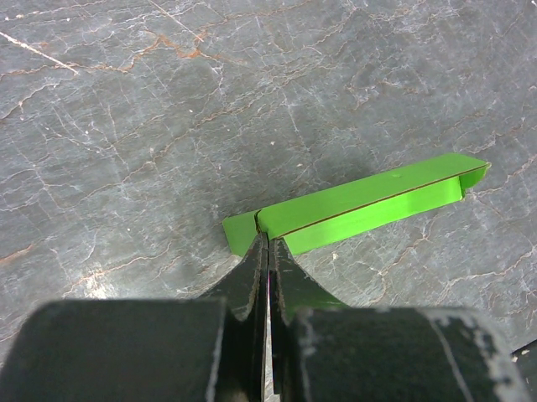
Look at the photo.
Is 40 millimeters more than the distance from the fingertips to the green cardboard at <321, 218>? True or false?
True.
